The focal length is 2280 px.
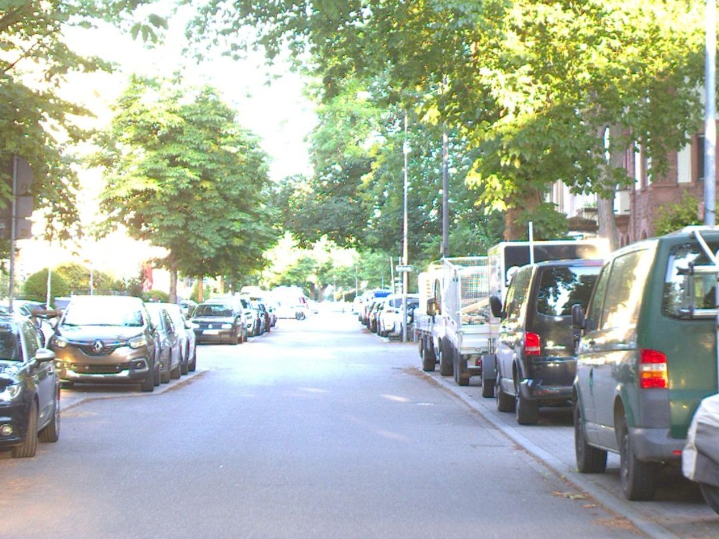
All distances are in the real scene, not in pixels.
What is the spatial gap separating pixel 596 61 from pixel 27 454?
68.3ft

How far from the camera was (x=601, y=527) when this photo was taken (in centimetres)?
1509

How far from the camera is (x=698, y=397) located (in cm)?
1597

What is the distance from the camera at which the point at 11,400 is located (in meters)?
21.4

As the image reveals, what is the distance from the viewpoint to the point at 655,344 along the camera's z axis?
1628 centimetres

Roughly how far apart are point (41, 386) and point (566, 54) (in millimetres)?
20893

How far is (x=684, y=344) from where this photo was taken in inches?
629

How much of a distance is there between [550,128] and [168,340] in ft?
26.6

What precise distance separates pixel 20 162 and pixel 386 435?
12403 millimetres

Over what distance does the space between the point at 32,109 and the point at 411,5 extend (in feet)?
51.0

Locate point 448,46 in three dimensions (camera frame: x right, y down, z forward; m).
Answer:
(1.56, -3.89, 40.10)

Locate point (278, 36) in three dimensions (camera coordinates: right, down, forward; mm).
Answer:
(-1451, -4103, 40690)

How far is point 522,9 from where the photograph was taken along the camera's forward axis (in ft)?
124

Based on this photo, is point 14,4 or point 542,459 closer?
point 542,459

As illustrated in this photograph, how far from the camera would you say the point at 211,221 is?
78.6 metres

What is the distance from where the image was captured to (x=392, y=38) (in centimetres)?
3953

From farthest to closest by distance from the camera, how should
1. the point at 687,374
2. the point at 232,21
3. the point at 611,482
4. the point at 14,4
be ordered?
1. the point at 232,21
2. the point at 14,4
3. the point at 611,482
4. the point at 687,374

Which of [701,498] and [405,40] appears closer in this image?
[701,498]

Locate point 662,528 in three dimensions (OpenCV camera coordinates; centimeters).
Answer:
(196, 167, 1475)

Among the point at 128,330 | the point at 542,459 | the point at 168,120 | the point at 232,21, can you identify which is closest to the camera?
the point at 542,459

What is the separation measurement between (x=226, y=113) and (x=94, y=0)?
46081 mm

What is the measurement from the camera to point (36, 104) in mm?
36294

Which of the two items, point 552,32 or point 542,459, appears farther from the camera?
point 552,32
